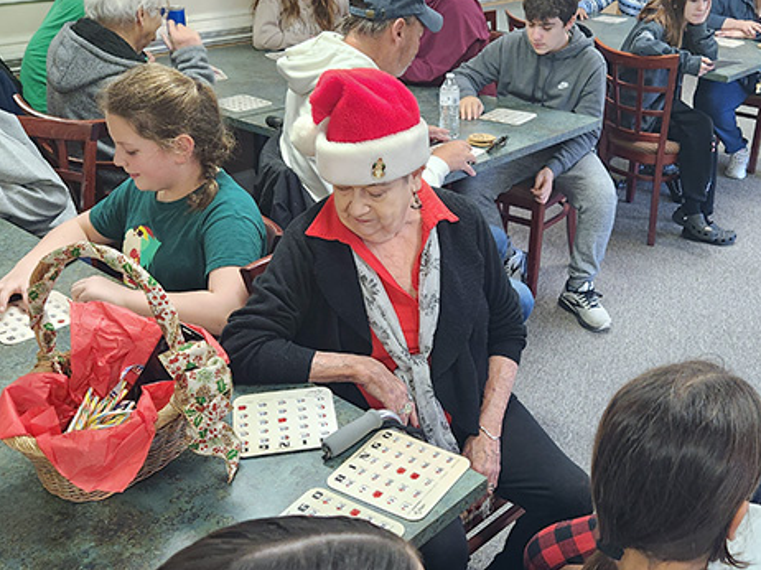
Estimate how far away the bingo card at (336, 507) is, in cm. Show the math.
Edges: (284, 510), (404, 532)
Physical size ~ 18.1 cm
Size in pixels = sqrt((404 - 284)**2 + (532 - 510)**2) = 122 px
Focal length ~ 810 px
Depth = focal length * physical size / size in pixels = 810 * 18.1 / 122 = 120.2 cm
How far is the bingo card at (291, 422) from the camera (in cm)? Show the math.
Edges: (233, 428), (336, 413)
Physical size ~ 18.0 cm
Size in pixels = sqrt((336 - 233)**2 + (428 - 413)**2) = 104 px
Depth = focal length * physical size / size in pixels = 810 * 18.0 / 104 = 140.2 cm
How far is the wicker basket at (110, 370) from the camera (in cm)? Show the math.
Edges: (89, 241), (89, 502)
Physical size ~ 37.7 cm
Size in pixels = 502 - 241 = 261 px
Depth = focal length * physical size / size in pixels = 810 * 37.7 / 261 = 117.0 cm
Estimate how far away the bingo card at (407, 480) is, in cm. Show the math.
Edges: (327, 484), (468, 465)
Physical size ~ 22.6 cm
Size in pixels = sqrt((468 - 327)**2 + (484 - 465)**2) = 142 px
Depth = focal length * physical size / size in pixels = 810 * 22.6 / 142 = 128.9 cm
